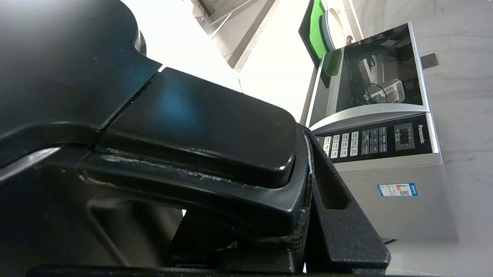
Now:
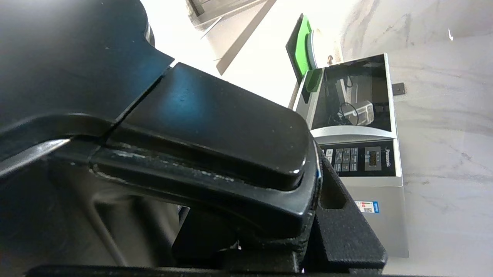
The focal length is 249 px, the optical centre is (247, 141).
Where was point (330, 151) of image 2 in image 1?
[356, 133]
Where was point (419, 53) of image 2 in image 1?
[450, 18]
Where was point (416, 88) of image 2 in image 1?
[451, 57]
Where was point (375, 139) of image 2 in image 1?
[405, 115]
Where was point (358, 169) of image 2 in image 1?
[389, 149]
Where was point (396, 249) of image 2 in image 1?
[442, 234]
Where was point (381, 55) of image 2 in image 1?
[405, 25]
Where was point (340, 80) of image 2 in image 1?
[363, 60]
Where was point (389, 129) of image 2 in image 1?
[420, 103]
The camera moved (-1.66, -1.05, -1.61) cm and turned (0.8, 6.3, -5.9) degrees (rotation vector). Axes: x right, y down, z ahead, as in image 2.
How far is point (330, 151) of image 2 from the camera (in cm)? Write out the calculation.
Same point in image 1: (356, 133)
Lens distortion: small
Without the rotation = (356, 133) rotated by (-0.8, -6.3, 5.9) degrees = (325, 146)
Disparity in x = 325 - 330 = -5 px, too small to triangulate
Estimated depth ≈ 56.0 cm
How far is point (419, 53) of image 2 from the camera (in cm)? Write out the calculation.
Same point in image 1: (450, 18)
Lens distortion: small
Without the rotation = (450, 18) rotated by (-0.8, -6.3, 5.9) degrees = (417, 50)
Disparity in y = 50 - 53 = -3 px, too small to triangulate
Estimated depth ≈ 127.3 cm
